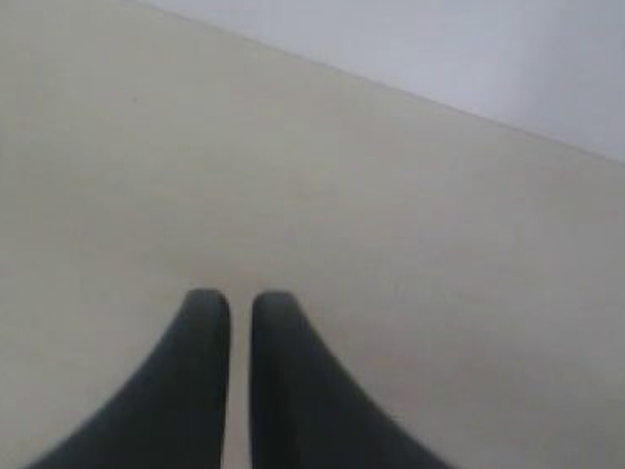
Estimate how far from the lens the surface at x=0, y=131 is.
48.5 centimeters
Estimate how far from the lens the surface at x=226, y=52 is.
64.7 centimeters
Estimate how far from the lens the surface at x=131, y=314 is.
39.5 centimeters
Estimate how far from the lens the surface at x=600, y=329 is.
48.3 centimeters
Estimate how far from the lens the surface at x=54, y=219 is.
43.4 centimeters
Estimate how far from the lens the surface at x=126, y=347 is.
37.7 centimeters
